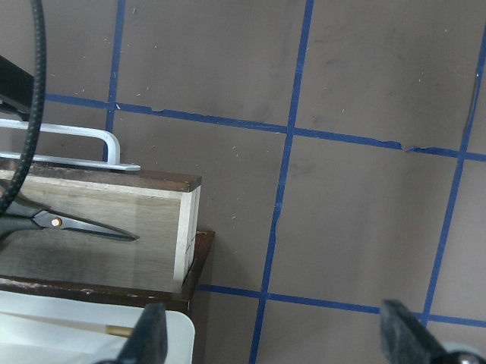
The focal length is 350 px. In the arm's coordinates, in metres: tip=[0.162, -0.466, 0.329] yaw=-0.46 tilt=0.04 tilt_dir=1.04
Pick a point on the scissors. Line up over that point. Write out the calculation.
Scissors: at (24, 215)
Going straight down, the gripper lands at: (254, 208)
Offset right in the picture ≈ -0.232 m
Offset up in the picture ≈ 0.017 m
Picture right, in the arm's axes = (cos(yaw), sin(yaw)) = (cos(-0.46), sin(-0.46)) = (0.896, -0.444)
Picture up, in the arm's axes = (-sin(yaw), cos(yaw)) = (0.444, 0.896)
Move = offset right × picture right + offset up × picture up = -0.232 × (0.896, -0.444) + 0.017 × (0.444, 0.896) = (-0.200, 0.118) m
New position = tip + move = (0.162, -0.466) + (-0.200, 0.118) = (-0.038, -0.348) m
Length of the move = √((-0.200)² + 0.118²) = 0.232 m
Lined up to begin with (within 0.02 m)? 0.232 ≥ 0.02, so no
